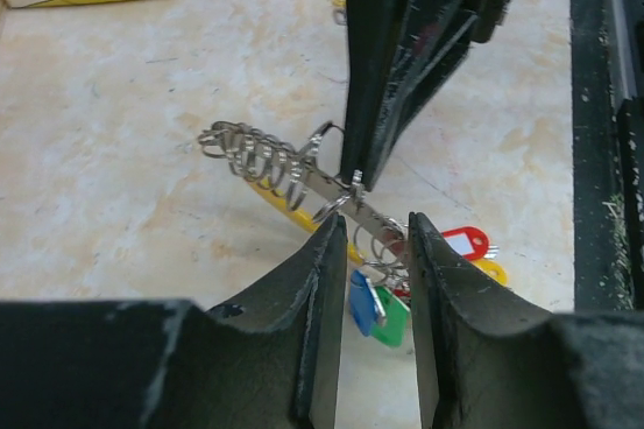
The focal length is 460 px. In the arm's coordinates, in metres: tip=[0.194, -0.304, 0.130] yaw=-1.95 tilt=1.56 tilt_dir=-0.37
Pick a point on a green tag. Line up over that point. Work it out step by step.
Green tag: at (390, 333)
Where the gripper would land: (383, 326)
Error right in the image ~ 0.003 m
Error up in the image ~ -0.002 m
Image right, in the arm's axes = (cos(yaw), sin(yaw)) = (cos(-1.95), sin(-1.95)) = (-0.370, -0.929)
Image up, in the arm's axes = (-sin(yaw), cos(yaw)) = (0.929, -0.370)
Move = error right * image right + error up * image up = 0.003 * (-0.370, -0.929) + (-0.002) * (0.929, -0.370) = (-0.003, -0.002) m
New position = tip + move = (0.194, -0.304) + (-0.003, -0.002) = (0.191, -0.306) m
Length of the move = sqrt((-0.003)**2 + (-0.002)**2) = 0.004 m
Already lined up (within 0.02 m)? 0.004 < 0.02, so yes
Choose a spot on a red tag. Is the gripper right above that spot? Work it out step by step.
Red tag: at (476, 246)
Where the gripper would land: (383, 326)
Error right in the image ~ 0.054 m
Error up in the image ~ 0.055 m
Image right, in the arm's axes = (cos(yaw), sin(yaw)) = (cos(-1.95), sin(-1.95)) = (-0.370, -0.929)
Image up, in the arm's axes = (-sin(yaw), cos(yaw)) = (0.929, -0.370)
Move = error right * image right + error up * image up = 0.054 * (-0.370, -0.929) + 0.055 * (0.929, -0.370) = (0.031, -0.071) m
New position = tip + move = (0.194, -0.304) + (0.031, -0.071) = (0.225, -0.375) m
Length of the move = sqrt(0.031**2 + (-0.071)**2) = 0.077 m
Lined up (within 0.02 m)? 0.077 >= 0.02, so no
